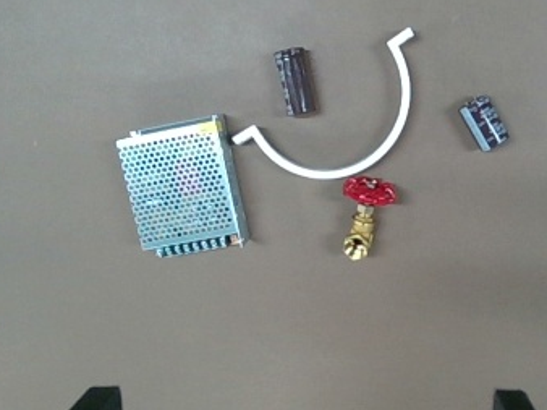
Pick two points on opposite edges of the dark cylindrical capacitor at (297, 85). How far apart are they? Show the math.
True span ≈ 6.3 cm
Opposite edges: (290, 49), (304, 116)
Span in pixels = √((304 - 290)² + (116 - 49)²) = 68 px
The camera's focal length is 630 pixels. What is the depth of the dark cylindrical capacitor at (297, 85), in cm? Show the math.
Distance = focal length · true span / span in pixels = 630 · 6.3 / 68 = 58.4 cm
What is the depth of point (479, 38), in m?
0.596
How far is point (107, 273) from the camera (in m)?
0.652
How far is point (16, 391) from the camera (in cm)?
67.8
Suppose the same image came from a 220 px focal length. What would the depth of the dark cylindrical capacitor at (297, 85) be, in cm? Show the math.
Distance = focal length · true span / span in pixels = 220 · 6.3 / 68 = 20.4 cm
